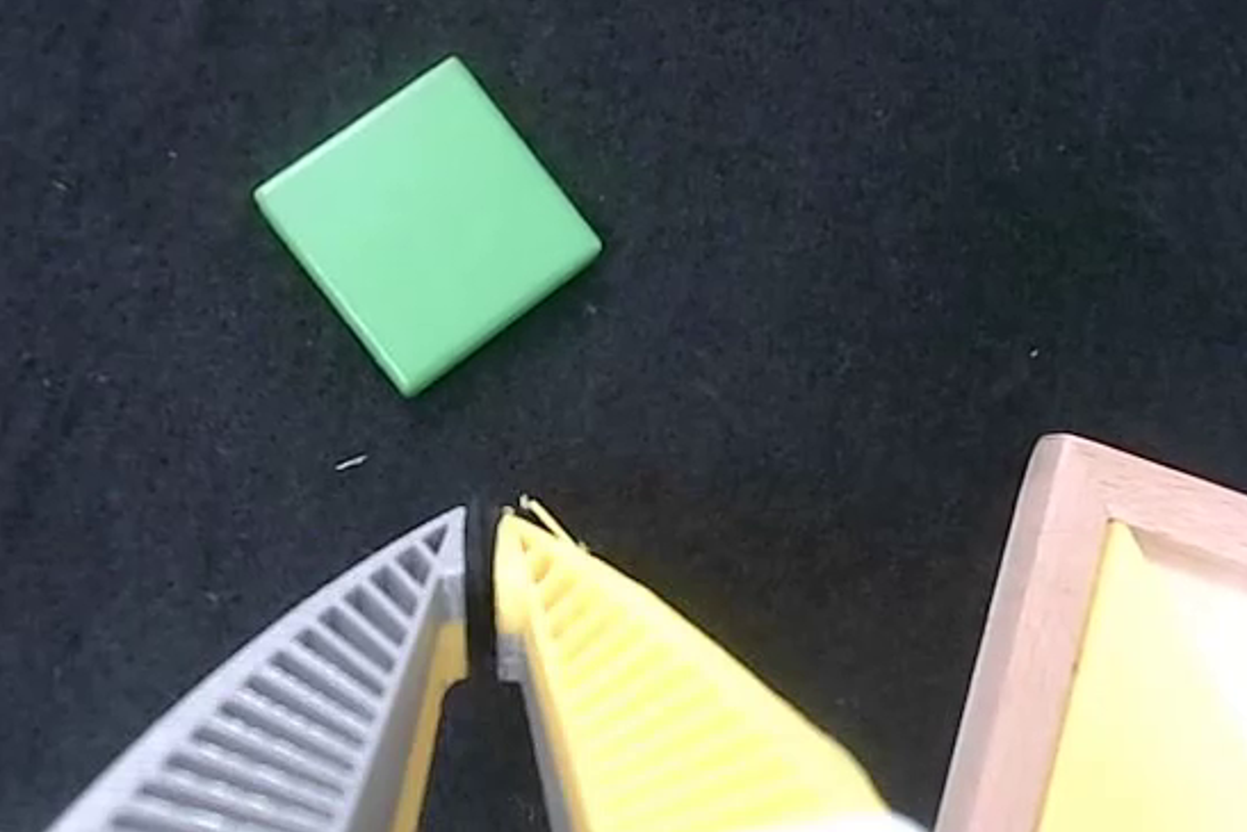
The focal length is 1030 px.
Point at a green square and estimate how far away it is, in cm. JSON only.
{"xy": [429, 222], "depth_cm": 14.4}
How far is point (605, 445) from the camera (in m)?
0.150
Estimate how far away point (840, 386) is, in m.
0.155
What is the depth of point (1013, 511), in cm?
15.5
